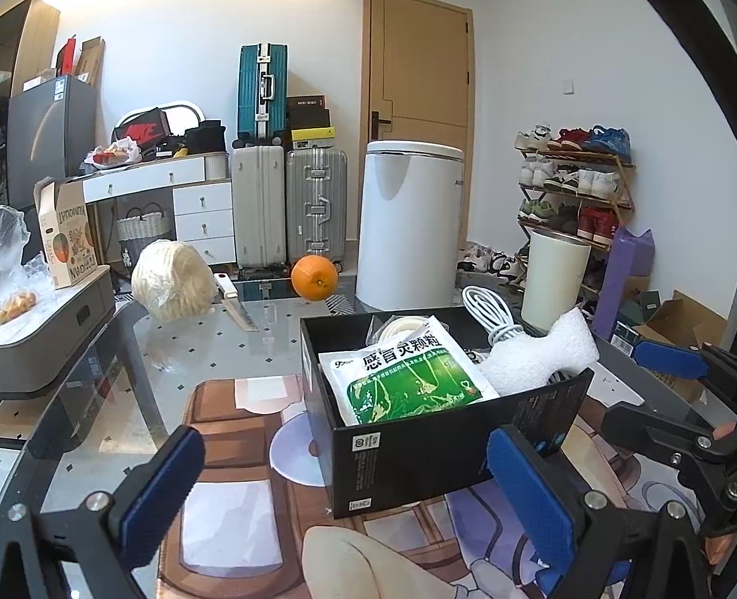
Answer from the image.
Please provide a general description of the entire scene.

A robotic gripper with blue pads faces a glass table in a domestic room, where an open black box holds a packet, a coiled white cable and other items on a printed mat. An orange fruit and a pale rounded object are also on the table. Suitcases, a white cylindrical bin, a desk with drawers and a rack of shoes stand in the background.

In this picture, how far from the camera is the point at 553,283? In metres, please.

0.379 metres

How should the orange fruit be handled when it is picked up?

Grip it gently around its sides.

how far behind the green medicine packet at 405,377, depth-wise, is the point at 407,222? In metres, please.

0.228 metres

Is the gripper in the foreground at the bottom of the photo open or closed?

It is open.

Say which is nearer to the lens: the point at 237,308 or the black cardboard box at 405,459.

the black cardboard box

